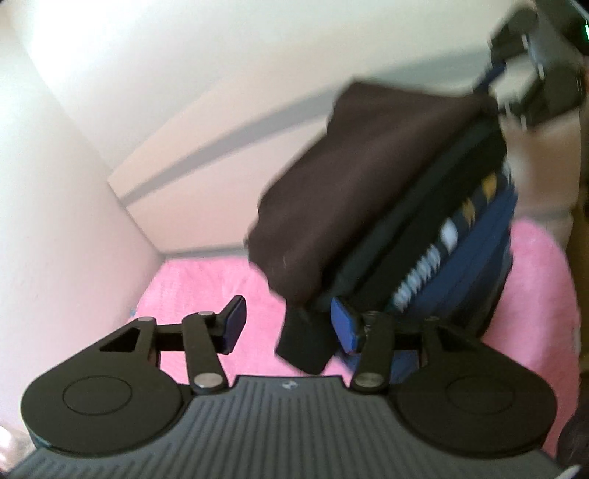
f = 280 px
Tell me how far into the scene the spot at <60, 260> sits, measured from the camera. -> 81.4 centimetres
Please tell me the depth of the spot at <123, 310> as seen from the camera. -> 102.5 centimetres
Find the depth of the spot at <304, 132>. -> 53.4 centimetres
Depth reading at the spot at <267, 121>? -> 54.6 centimetres
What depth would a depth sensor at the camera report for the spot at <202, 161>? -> 70.4 centimetres
